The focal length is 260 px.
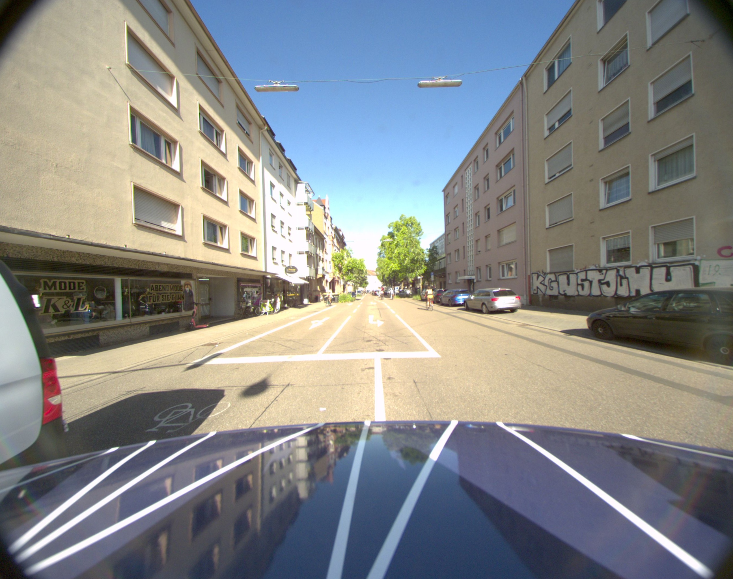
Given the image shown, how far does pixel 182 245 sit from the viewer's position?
11.4m

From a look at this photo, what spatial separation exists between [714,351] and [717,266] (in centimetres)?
570

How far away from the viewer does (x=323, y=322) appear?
14.1 m

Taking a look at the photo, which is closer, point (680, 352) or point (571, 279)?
point (680, 352)

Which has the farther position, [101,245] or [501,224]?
[501,224]

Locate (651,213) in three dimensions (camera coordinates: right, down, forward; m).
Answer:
(10.92, -3.05, 9.90)

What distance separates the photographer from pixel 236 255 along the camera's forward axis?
1591 centimetres

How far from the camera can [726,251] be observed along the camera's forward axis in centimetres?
786

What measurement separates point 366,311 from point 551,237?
12656 mm

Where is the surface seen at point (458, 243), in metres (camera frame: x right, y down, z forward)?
(11.30, -6.04, 31.98)

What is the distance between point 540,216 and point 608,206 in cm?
440

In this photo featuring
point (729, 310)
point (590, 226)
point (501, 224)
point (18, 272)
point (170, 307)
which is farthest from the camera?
point (501, 224)

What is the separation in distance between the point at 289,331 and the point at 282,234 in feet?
52.8

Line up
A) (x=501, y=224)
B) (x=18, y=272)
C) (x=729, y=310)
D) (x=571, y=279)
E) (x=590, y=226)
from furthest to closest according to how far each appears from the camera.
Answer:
(x=501, y=224)
(x=571, y=279)
(x=590, y=226)
(x=18, y=272)
(x=729, y=310)

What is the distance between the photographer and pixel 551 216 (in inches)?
614

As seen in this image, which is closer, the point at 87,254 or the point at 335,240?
the point at 87,254

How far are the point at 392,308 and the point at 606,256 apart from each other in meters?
13.7

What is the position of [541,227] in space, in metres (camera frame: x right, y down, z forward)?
(11.04, -4.11, 16.35)

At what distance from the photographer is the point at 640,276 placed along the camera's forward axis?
10.4 m

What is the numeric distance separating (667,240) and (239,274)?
2030 cm

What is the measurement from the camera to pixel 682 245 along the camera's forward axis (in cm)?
935

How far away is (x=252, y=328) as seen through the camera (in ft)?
41.9

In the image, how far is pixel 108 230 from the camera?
8193 mm
